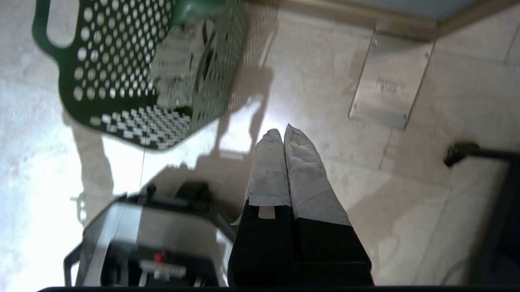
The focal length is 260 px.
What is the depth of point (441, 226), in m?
0.73
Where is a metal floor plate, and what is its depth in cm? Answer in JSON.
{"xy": [398, 58], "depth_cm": 68.1}
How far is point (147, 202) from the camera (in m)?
0.62
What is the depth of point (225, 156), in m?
0.81
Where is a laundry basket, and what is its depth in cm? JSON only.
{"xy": [107, 89], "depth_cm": 61.0}
